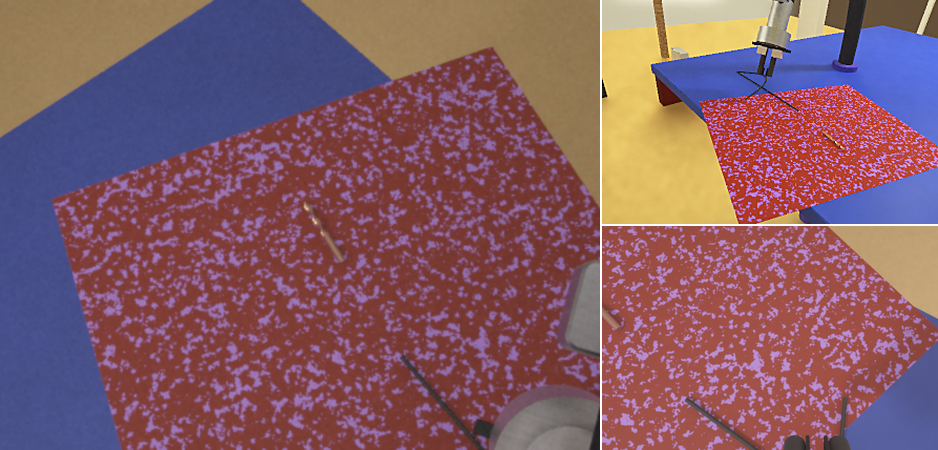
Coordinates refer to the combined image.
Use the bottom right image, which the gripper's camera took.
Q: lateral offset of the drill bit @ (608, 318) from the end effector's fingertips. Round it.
left 19 centimeters

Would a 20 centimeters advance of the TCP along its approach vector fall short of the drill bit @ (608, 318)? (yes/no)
no

